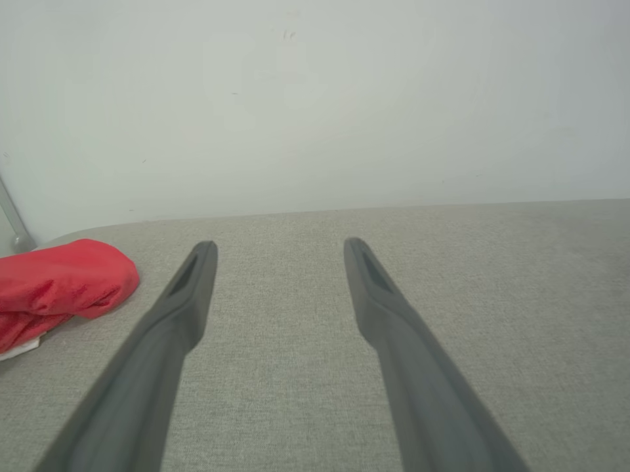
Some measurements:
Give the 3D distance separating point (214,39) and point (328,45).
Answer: About 20.3 cm.
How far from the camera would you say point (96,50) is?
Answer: 53.6 cm from the camera.
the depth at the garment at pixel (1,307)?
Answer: I'd estimate 23.6 cm.
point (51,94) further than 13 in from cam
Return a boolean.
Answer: true
